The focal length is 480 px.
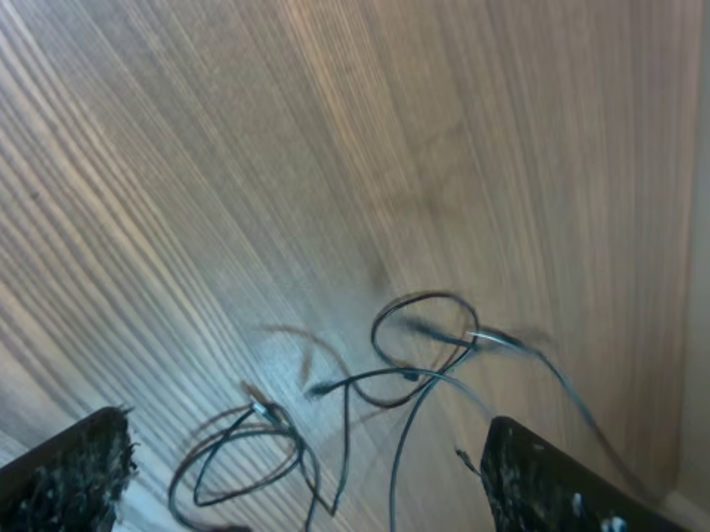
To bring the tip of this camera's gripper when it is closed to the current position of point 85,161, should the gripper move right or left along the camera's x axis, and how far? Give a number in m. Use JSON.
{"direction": "left", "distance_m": 0.133}

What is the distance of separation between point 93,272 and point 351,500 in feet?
1.102

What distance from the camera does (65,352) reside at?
0.270 metres

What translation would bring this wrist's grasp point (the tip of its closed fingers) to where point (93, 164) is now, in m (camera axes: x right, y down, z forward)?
(-0.129, -0.088, 0.148)

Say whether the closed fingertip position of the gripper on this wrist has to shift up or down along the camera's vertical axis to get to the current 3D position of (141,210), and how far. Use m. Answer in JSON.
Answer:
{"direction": "up", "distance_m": 0.066}

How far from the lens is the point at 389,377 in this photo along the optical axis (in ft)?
1.405

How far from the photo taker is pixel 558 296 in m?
0.518

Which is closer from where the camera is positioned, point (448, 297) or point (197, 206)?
point (197, 206)

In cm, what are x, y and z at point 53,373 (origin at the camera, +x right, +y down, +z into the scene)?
(-18.0, 6.4, 27.1)

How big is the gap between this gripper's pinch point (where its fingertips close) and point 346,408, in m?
0.332

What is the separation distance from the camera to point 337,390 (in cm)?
40.0

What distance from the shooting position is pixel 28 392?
0.267 meters

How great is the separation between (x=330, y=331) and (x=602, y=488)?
31.0 centimetres

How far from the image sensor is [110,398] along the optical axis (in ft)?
0.969

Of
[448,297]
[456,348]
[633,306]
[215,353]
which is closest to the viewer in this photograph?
[215,353]

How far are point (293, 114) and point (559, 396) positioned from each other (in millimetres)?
489

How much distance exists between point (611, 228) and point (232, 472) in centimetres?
44.3

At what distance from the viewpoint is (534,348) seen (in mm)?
532

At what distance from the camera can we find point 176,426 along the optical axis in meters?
0.330

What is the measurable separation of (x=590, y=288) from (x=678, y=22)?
0.861 feet

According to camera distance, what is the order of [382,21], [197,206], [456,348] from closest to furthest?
[197,206] < [382,21] < [456,348]

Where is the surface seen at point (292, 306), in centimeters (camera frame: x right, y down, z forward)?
(-4.6, 2.9, 34.4)

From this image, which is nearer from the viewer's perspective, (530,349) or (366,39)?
(366,39)

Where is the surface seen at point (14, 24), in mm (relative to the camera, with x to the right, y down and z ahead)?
(-156, -111, 205)

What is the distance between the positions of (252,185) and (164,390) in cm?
15.1

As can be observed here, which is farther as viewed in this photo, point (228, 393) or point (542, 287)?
point (542, 287)

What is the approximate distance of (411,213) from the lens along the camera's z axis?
1.221 feet
